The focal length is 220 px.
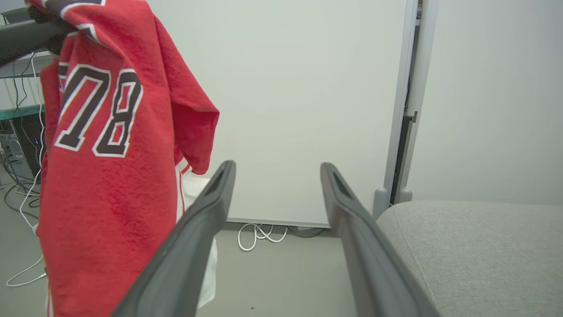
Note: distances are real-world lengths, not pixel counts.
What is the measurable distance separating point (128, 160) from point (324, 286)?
70.9 centimetres

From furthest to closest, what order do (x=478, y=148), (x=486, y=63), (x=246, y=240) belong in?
(x=246, y=240)
(x=478, y=148)
(x=486, y=63)

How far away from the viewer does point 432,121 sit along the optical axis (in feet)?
2.111

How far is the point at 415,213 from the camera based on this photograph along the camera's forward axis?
433 mm

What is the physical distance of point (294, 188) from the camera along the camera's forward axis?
800 millimetres

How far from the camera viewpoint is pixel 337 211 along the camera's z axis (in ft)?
0.267

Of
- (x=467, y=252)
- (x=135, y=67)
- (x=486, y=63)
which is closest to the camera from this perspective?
(x=135, y=67)

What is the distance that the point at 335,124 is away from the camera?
69.5 cm

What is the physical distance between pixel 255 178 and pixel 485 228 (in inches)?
25.16

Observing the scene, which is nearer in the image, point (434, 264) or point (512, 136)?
point (434, 264)

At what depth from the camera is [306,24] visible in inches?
23.90

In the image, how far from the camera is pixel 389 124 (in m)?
0.668

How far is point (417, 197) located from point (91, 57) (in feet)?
2.883

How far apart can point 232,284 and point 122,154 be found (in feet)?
2.250

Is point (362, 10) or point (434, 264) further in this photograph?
point (362, 10)

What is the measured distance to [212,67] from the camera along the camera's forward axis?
69.1 cm

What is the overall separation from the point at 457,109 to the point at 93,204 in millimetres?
825

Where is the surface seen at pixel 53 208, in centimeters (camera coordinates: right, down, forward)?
(-13.6, 3.0, 12.4)

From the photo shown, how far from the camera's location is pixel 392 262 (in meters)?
0.061

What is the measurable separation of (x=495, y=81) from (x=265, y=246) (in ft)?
2.981

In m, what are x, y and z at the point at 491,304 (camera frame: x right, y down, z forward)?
(0.251, 0.172, 0.235)

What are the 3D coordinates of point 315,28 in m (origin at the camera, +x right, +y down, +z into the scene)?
(0.104, -0.369, 0.608)

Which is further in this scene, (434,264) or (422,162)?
(422,162)
